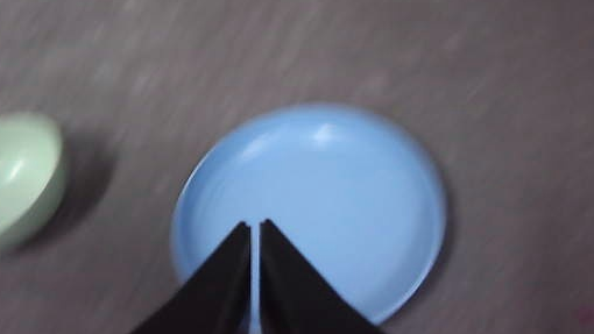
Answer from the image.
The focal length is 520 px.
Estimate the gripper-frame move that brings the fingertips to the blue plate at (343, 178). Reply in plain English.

Move the gripper 73 mm to the right, 132 mm down and 274 mm forward.

